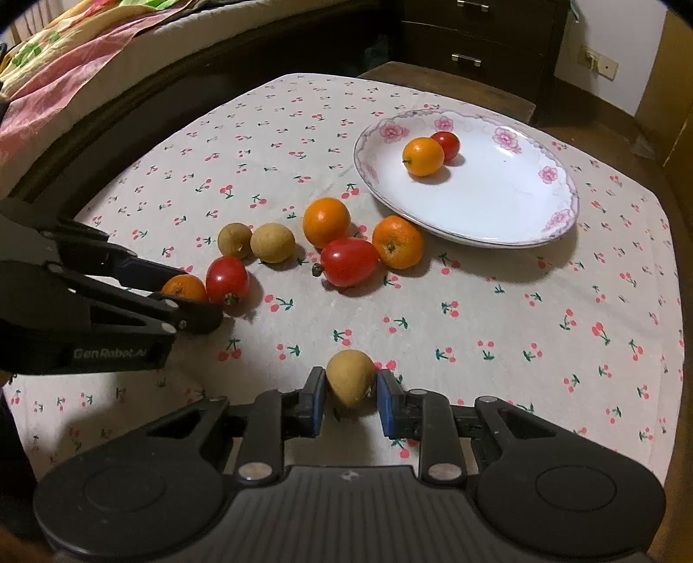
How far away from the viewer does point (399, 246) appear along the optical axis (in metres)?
0.194

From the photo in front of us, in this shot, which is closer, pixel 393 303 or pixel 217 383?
pixel 217 383

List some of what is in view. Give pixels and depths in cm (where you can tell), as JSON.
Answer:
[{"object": "dark drawer chest", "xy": [476, 34]}, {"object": "longan", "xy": [351, 376], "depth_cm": 13.6}]

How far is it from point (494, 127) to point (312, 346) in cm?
26.8

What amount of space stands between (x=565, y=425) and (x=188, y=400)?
22.6cm

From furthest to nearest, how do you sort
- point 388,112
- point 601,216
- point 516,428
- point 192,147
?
point 388,112
point 192,147
point 601,216
point 516,428

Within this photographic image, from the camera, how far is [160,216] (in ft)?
0.826

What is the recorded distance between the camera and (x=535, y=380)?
167 mm

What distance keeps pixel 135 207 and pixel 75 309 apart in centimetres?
23.3

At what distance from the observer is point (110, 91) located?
25.2cm

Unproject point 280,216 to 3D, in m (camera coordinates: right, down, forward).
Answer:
(-0.053, -0.066, 0.243)

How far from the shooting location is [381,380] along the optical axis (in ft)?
0.419

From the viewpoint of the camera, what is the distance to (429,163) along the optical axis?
9.27 inches

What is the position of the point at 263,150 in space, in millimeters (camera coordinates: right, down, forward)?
(-86, -153, 294)

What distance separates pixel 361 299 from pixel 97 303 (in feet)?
0.487

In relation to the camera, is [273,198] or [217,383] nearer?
[217,383]

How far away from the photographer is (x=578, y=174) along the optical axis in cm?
26.7

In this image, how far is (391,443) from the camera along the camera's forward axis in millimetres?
156
